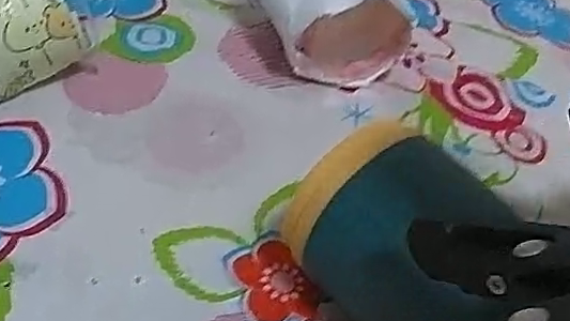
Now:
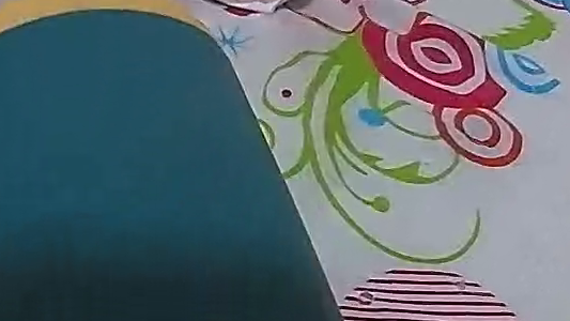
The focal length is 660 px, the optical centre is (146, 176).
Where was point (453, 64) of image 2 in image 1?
[489, 100]
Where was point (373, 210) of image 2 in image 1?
hidden
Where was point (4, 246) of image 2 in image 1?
[417, 265]
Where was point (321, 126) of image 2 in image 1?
hidden
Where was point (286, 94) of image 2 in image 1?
hidden
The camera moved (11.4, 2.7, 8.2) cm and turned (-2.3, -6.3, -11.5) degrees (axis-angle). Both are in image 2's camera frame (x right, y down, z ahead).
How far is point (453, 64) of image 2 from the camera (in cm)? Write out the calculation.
In image 1: (489, 100)
Lens distortion: too large to triangulate
Depth ≈ 21.0 cm
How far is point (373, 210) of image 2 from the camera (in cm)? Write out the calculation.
In image 1: hidden, so can't triangulate
Depth ≈ 16.5 cm
